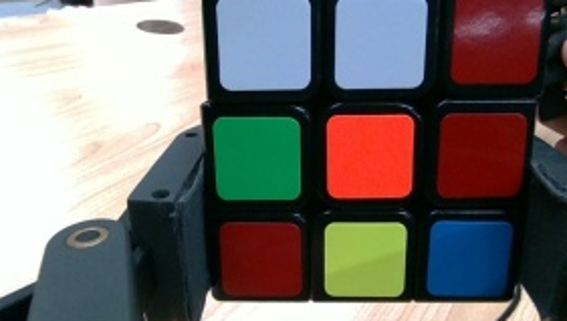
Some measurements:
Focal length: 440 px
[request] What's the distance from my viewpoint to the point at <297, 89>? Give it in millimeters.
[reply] Its depth is about 77 millimeters.
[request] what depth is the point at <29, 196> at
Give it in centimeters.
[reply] Maybe 22.4 centimeters.
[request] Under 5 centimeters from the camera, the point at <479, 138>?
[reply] No.
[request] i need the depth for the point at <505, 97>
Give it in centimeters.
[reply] Roughly 7.5 centimeters.
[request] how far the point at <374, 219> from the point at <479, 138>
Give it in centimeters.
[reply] I get 2.5 centimeters.
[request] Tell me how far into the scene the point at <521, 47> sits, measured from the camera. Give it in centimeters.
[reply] 7.3 centimeters from the camera.
